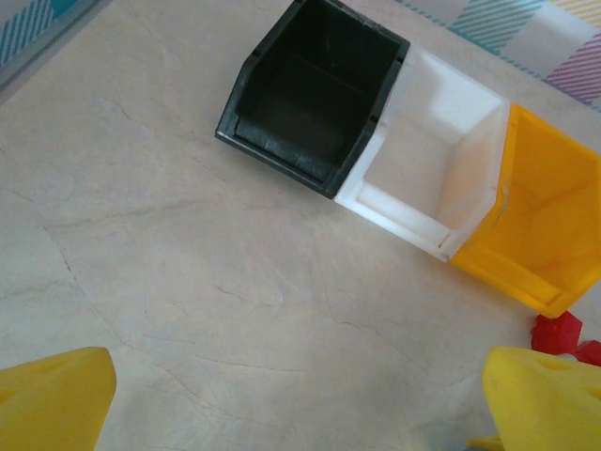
**Which border of the frame, left or right, lies furthest from the orange bin near <535, 246>?**
Left

**For someone being photographed and looking back at this camera, is the white container near <423, 180> on their right or left?**
Left

**If the camera rolled a half turn around its lens axis, which side of the image would the orange bin near <535, 246> be on, left or right?**
Left

